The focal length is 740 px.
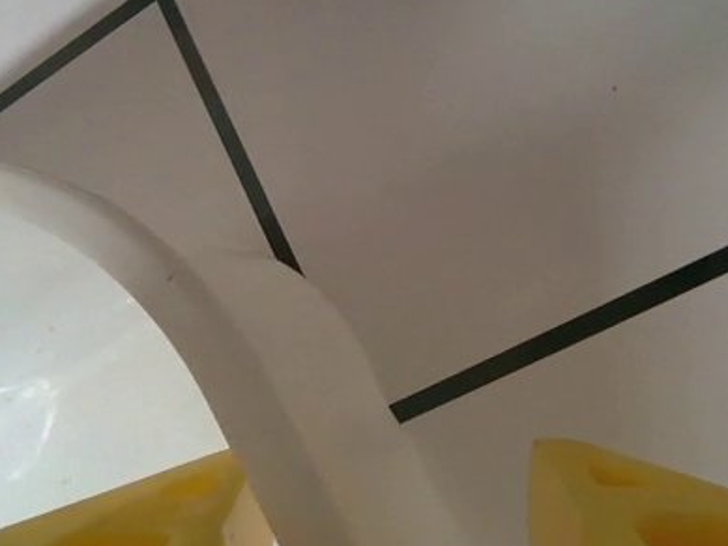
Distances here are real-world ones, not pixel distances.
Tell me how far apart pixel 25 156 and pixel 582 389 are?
12.9cm

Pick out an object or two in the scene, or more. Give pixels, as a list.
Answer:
- white bin [152,245]

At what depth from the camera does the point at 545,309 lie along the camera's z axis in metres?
0.130

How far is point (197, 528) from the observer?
0.234 ft

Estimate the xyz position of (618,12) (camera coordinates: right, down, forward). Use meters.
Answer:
(0.044, -0.045, 0.122)

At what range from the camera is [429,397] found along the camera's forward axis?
138 mm

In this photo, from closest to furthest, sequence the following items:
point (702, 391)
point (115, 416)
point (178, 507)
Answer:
point (178, 507), point (702, 391), point (115, 416)

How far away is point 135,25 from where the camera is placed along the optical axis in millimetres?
154

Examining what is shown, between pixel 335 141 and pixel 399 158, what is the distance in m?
0.013

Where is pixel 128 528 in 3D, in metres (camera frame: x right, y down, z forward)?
(-0.022, 0.024, 0.073)

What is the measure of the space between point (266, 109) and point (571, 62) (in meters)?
0.059

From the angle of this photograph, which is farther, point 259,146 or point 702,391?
point 259,146

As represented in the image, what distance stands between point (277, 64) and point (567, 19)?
0.056 m

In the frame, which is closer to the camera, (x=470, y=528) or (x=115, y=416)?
(x=470, y=528)

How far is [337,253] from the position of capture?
142 millimetres

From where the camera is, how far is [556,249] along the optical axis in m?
0.129

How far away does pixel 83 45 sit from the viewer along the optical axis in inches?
6.27

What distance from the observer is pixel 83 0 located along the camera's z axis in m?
0.158
